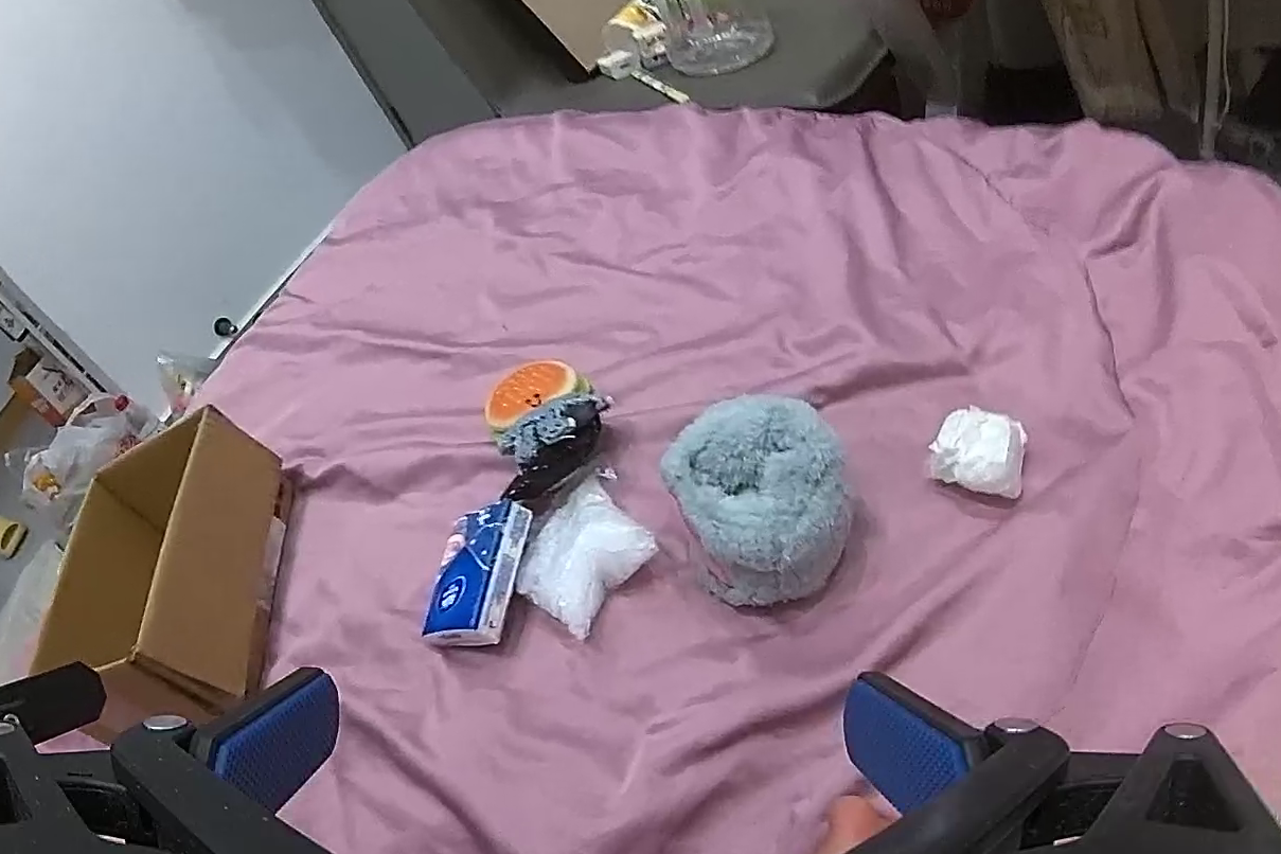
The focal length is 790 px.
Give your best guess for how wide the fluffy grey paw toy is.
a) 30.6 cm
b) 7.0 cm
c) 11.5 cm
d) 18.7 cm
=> b
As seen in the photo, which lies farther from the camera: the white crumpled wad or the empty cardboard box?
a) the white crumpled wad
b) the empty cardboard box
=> b
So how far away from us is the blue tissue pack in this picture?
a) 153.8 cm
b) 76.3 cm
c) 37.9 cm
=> c
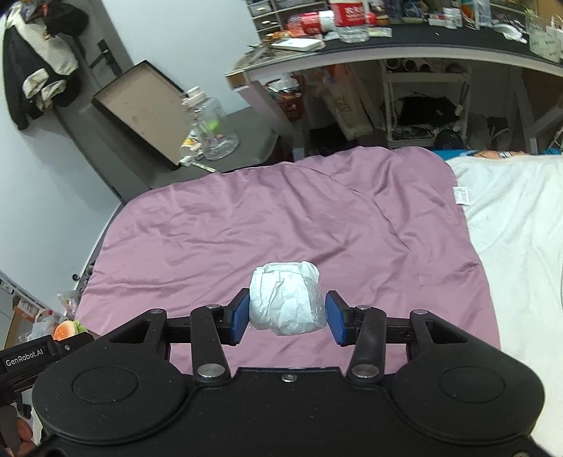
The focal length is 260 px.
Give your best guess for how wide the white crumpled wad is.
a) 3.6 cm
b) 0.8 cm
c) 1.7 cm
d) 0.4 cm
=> a
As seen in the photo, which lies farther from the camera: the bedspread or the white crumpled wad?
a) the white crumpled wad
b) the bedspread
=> b
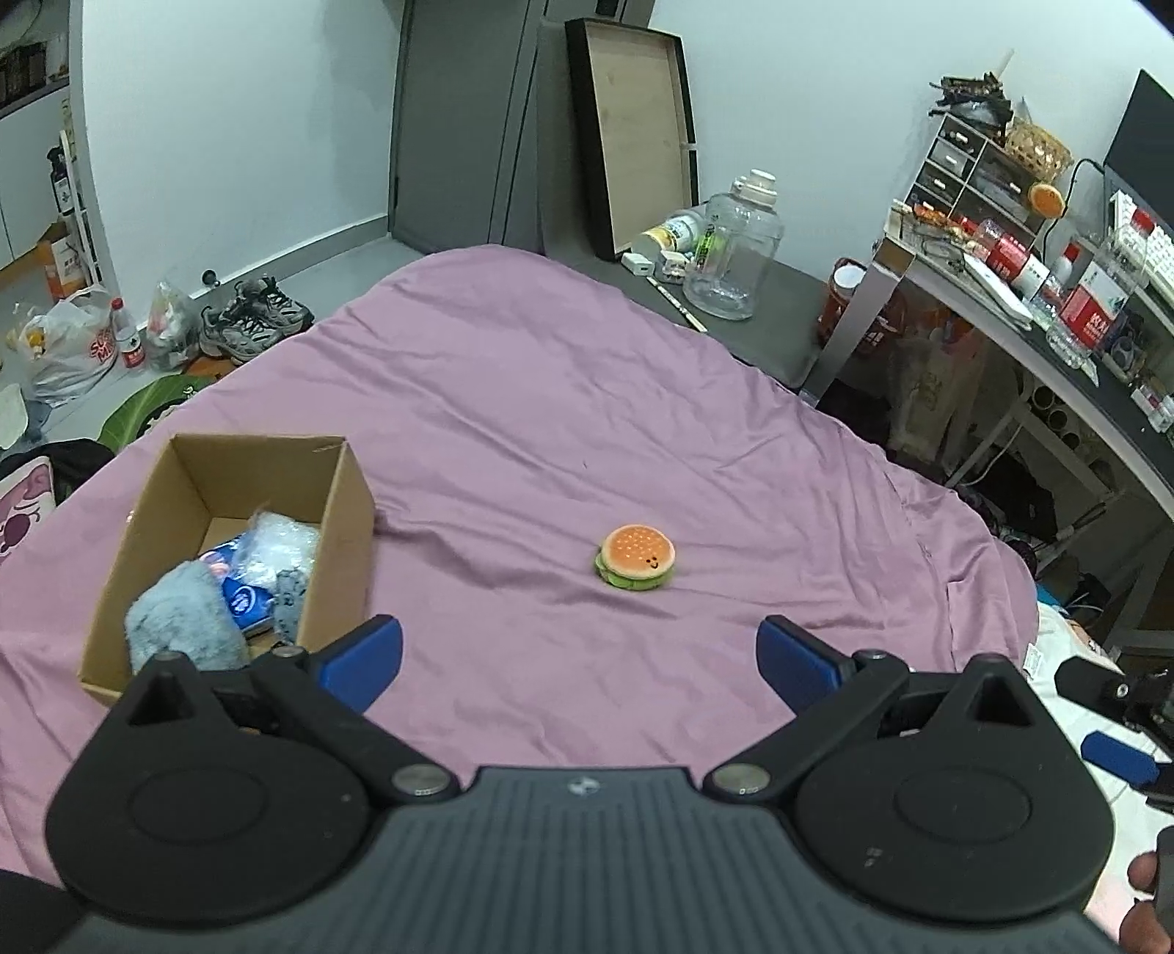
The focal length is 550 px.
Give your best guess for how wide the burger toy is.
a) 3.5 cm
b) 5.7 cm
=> b
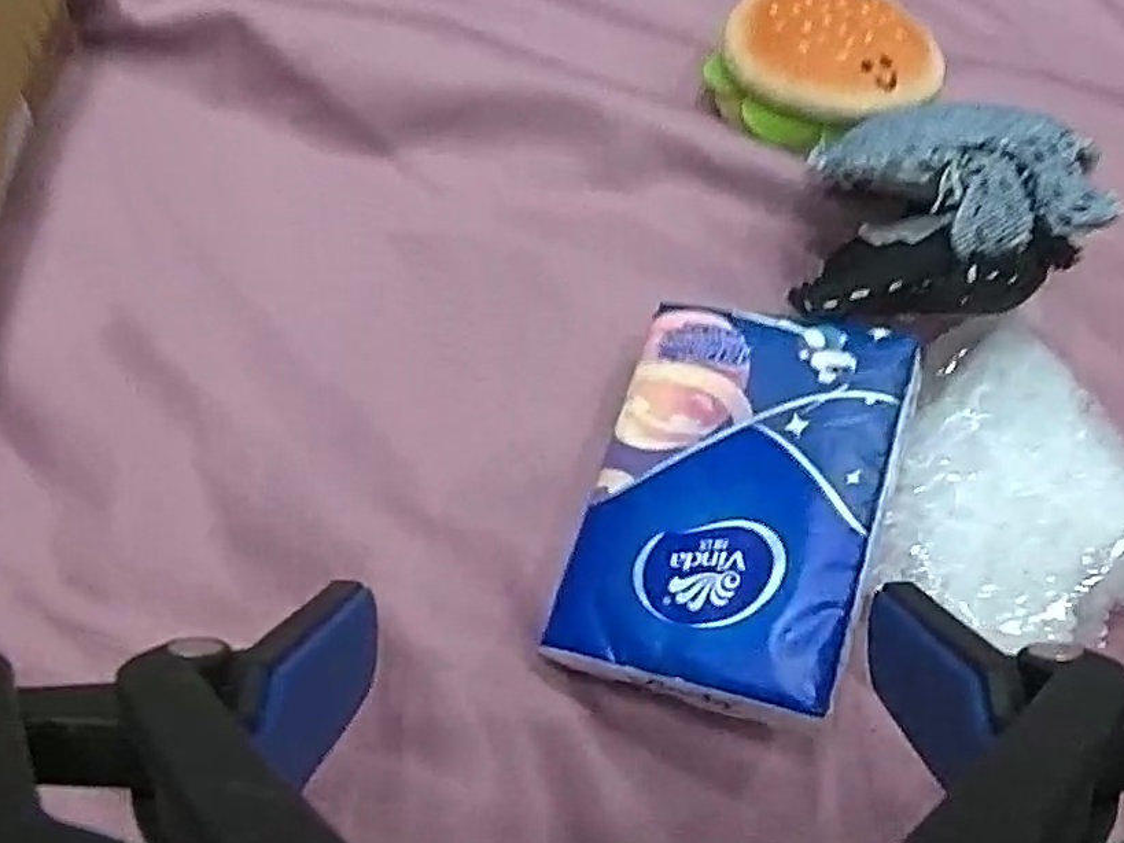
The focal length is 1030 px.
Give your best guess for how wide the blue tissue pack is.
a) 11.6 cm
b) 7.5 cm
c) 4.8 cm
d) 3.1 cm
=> c
